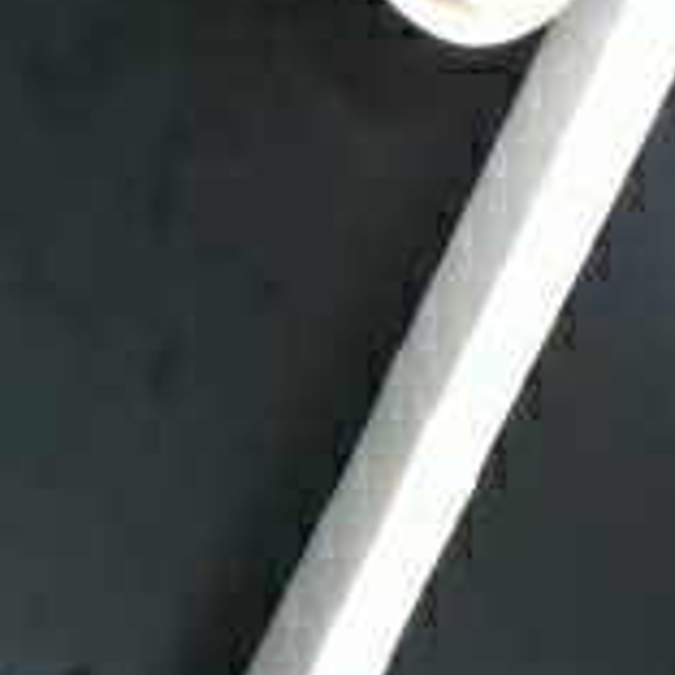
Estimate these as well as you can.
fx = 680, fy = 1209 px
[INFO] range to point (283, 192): 20.8 centimetres
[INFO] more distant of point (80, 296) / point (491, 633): point (491, 633)
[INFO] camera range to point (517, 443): 24.7 centimetres
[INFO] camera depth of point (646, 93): 19.3 centimetres
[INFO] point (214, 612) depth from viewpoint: 23.4 centimetres
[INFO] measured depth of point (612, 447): 25.8 centimetres
